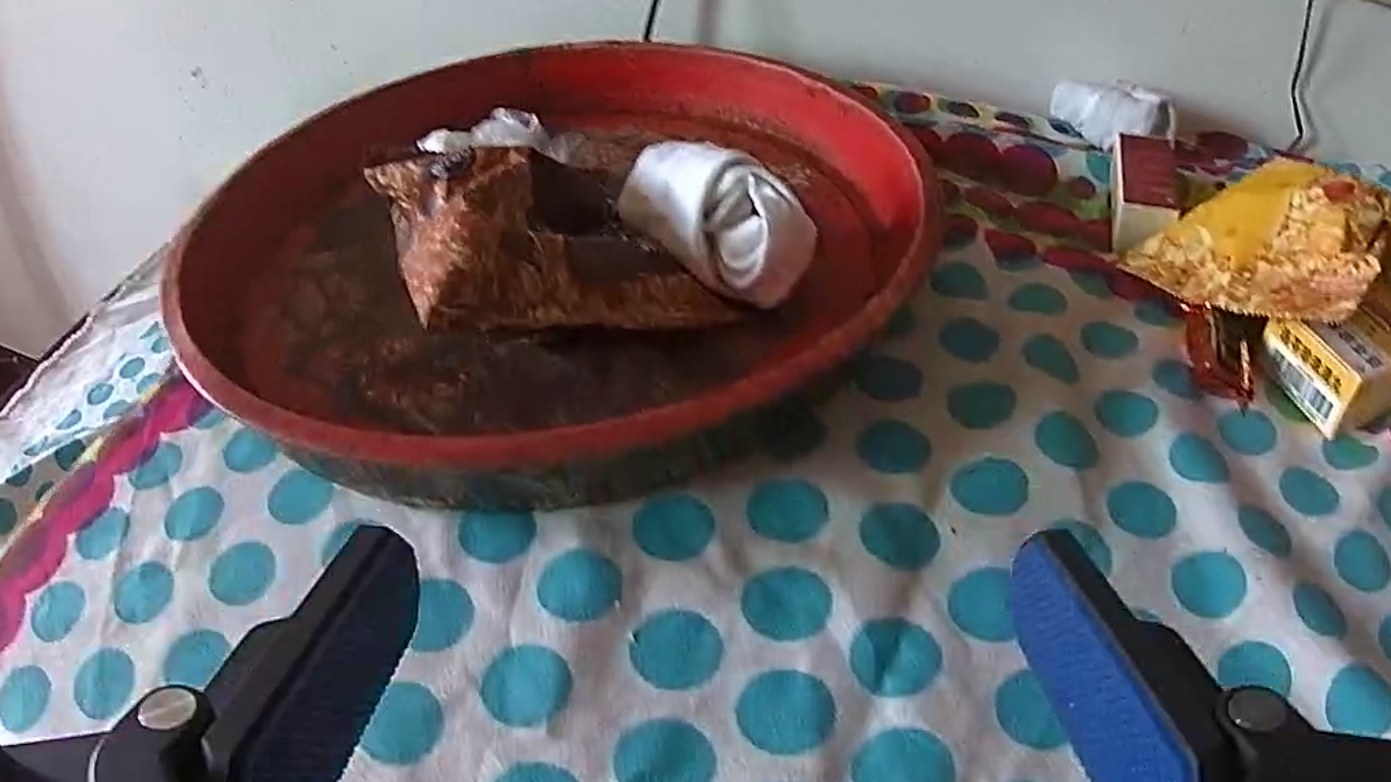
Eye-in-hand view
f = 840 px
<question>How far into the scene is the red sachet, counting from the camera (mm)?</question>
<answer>269</answer>
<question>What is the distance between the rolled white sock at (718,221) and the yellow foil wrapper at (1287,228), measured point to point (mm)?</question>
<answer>227</answer>
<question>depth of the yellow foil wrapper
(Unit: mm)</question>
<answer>277</answer>
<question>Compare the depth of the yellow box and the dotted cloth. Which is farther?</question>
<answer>yellow box</answer>
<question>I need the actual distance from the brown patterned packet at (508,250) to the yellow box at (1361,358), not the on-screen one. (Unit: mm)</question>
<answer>309</answer>
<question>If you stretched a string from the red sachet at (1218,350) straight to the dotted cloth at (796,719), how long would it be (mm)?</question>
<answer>203</answer>
